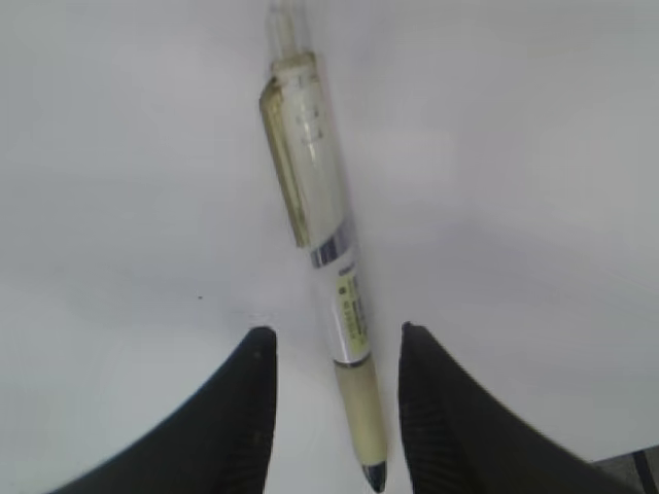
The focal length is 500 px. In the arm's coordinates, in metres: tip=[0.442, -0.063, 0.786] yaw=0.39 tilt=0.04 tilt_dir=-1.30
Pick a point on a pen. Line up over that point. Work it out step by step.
Pen: at (324, 279)
Going straight down, the gripper lands at: (339, 319)
Offset right in the picture ≈ -0.004 m
Offset up in the picture ≈ 0.011 m
Picture right, in the arm's axes = (cos(yaw), sin(yaw)) = (cos(0.39), sin(0.39)) = (0.925, 0.380)
Picture up, in the arm's axes = (-sin(yaw), cos(yaw)) = (-0.380, 0.925)
Move = offset right × picture right + offset up × picture up = -0.004 × (0.925, 0.380) + 0.011 × (-0.380, 0.925) = (-0.008, 0.009) m
Goal = tip + move = (0.442, -0.063) + (-0.008, 0.009) = (0.434, -0.054) m
Length of the move = √((-0.008)² + 0.009²) = 0.012 m
Lined up already (within 0.02 m)? 0.012 < 0.02, so yes
